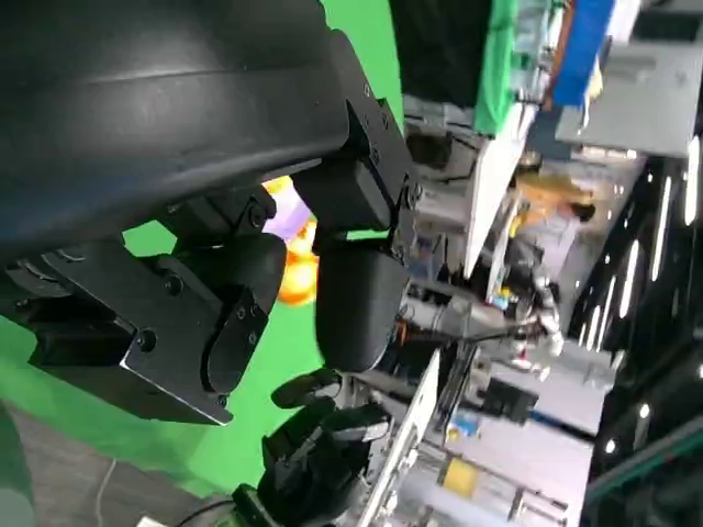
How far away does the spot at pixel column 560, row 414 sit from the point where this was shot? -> Somewhere near 282 cm.
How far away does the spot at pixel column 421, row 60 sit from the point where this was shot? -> Somewhere near 99 cm.
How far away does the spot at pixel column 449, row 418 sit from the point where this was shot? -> Somewhere near 275 cm.
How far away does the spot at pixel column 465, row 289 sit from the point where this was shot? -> Somewhere near 311 cm.
